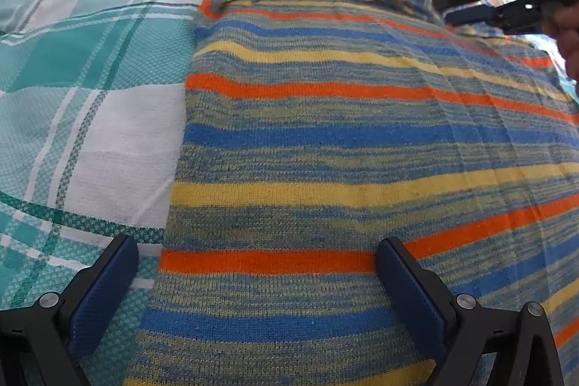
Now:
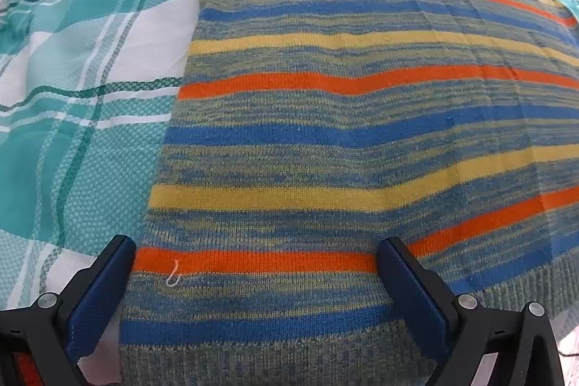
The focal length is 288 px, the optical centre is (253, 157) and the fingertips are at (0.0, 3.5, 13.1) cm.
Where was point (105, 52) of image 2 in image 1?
[60, 149]
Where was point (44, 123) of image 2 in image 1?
out of view
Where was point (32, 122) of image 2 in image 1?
out of view
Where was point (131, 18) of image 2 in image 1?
[95, 100]
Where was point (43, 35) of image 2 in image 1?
out of view
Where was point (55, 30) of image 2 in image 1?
[9, 88]
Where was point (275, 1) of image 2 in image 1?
[286, 117]
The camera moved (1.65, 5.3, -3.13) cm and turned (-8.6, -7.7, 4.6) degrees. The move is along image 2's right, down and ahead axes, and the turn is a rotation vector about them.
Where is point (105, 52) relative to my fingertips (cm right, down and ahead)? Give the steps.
In image 1: (60, 149)
Lens distortion: too large to triangulate
Depth by eye ≈ 15.9 cm
Right of the camera ≈ -9.5 cm
Down from the camera ≈ -6.8 cm
Offset = (right, down, depth) − fingertips = (-9.5, -6.8, 15.9) − (0.0, 3.5, 13.1) = (-9.5, -10.3, 2.8) cm
Is that point where the fingertips would close? no
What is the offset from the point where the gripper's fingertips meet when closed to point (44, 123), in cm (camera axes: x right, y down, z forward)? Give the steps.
In image 1: out of view, so can't triangulate
Depth by eye ≈ 13.7 cm
Right of the camera ≈ -12.4 cm
Down from the camera ≈ -2.0 cm
Offset = (right, down, depth) − fingertips = (-12.4, -2.0, 13.7) − (0.0, 3.5, 13.1) = (-12.4, -5.5, 0.6) cm
Is that point where the fingertips would close? no
